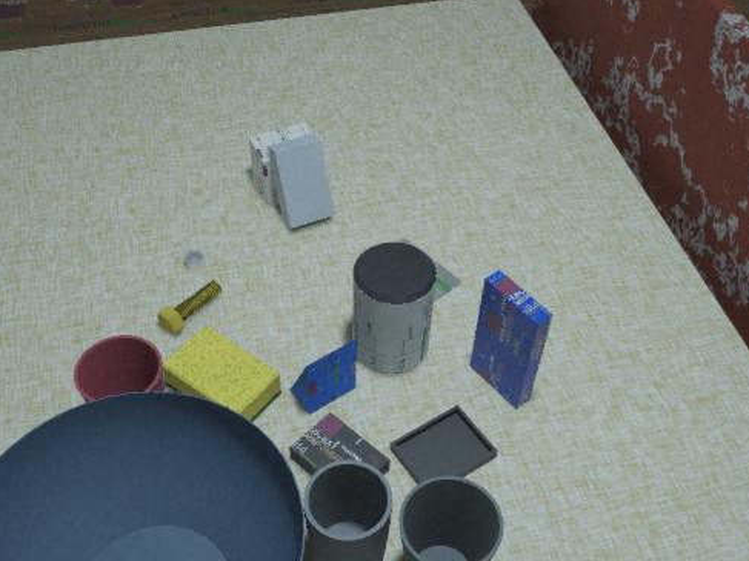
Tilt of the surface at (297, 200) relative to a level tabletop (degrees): 66
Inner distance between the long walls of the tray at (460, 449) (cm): 5.3
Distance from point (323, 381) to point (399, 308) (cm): 9.6
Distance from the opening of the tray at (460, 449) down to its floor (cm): 0.8
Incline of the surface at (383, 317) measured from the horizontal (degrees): 90
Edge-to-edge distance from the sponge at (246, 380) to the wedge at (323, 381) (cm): 0.8
